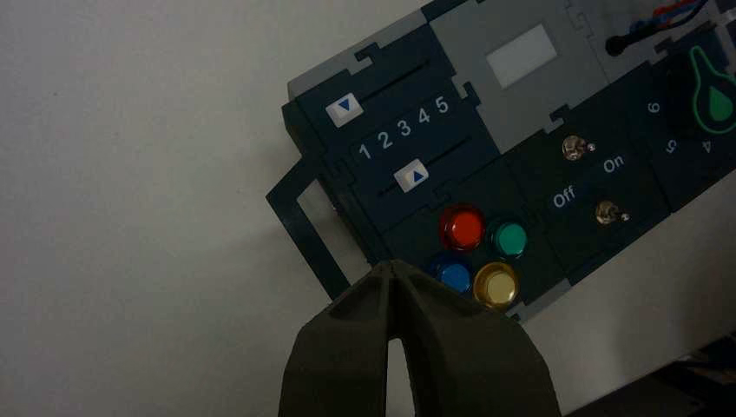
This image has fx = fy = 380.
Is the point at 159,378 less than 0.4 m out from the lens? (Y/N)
Y.
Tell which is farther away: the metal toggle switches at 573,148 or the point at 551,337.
point at 551,337
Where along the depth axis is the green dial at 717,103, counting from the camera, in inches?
10.2
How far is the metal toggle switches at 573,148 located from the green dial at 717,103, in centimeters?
10.3
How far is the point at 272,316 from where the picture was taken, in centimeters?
31.3
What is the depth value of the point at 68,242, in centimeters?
28.4
